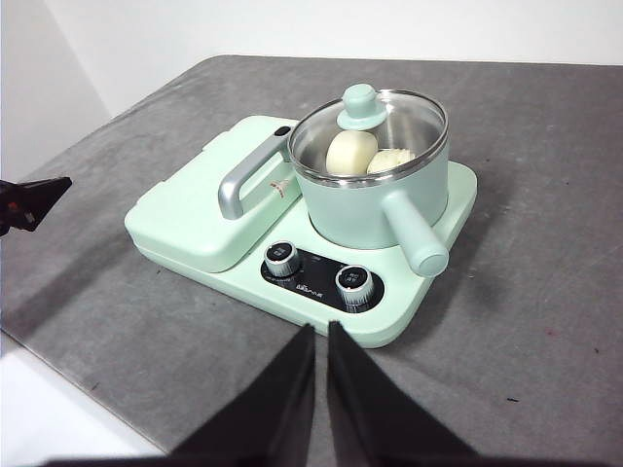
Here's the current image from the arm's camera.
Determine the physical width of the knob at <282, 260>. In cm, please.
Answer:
3.3cm
